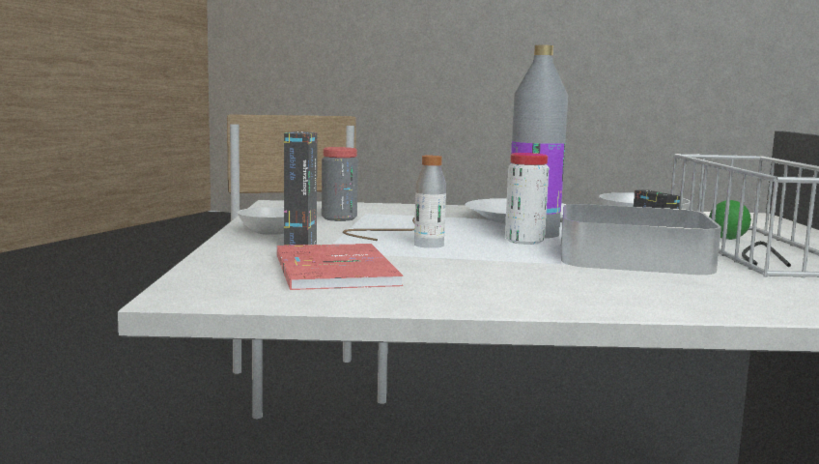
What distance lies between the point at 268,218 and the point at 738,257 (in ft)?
2.316

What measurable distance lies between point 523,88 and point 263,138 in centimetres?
140.8

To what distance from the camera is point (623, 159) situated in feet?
15.193

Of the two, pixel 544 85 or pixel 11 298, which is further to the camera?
pixel 11 298

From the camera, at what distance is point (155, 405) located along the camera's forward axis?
233.3cm

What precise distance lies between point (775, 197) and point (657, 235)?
15.9cm

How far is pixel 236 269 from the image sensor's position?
1.018 metres

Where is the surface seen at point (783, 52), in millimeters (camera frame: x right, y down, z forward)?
(2003, -959, 4204)

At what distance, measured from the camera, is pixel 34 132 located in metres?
4.427

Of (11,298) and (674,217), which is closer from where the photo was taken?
(674,217)

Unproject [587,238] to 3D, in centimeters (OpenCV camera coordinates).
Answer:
(24.4, 0.9, 107.7)

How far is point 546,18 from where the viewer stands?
4690mm

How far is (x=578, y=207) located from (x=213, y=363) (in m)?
1.788

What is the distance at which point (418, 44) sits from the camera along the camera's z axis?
16.558 ft

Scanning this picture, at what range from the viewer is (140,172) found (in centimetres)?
521.9

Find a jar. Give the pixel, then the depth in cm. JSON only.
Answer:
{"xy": [339, 184], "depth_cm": 138.5}

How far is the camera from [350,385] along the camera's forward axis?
2535 mm

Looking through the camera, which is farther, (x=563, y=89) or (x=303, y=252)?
(x=563, y=89)
